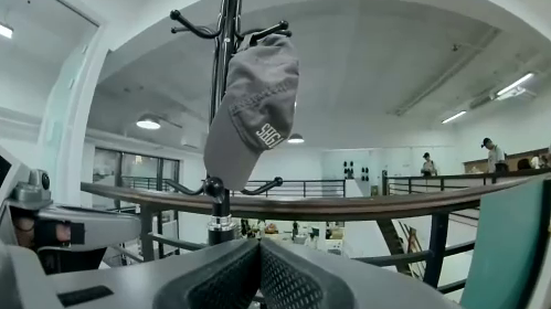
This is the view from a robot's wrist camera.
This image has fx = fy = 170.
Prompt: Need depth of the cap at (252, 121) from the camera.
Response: Approx. 0.237 metres.

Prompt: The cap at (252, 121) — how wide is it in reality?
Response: Approx. 0.109 metres.

